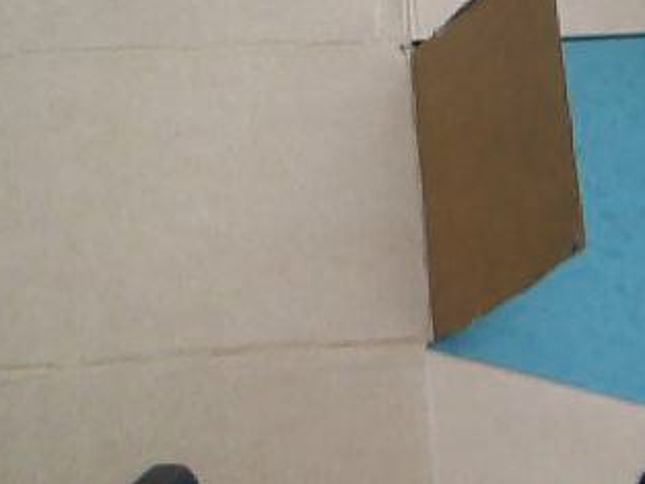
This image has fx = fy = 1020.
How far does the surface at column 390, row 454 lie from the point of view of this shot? 309 mm
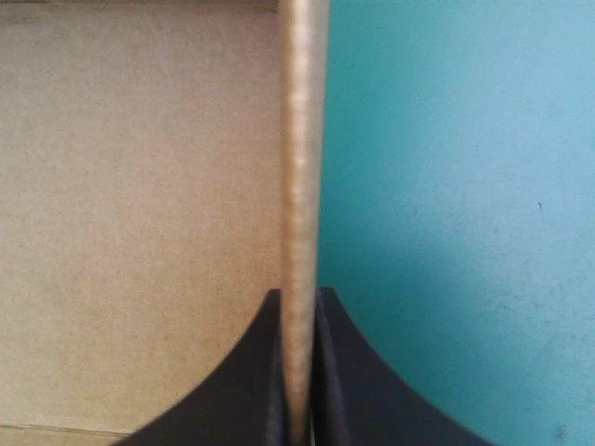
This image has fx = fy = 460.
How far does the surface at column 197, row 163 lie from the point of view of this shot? 160 mm
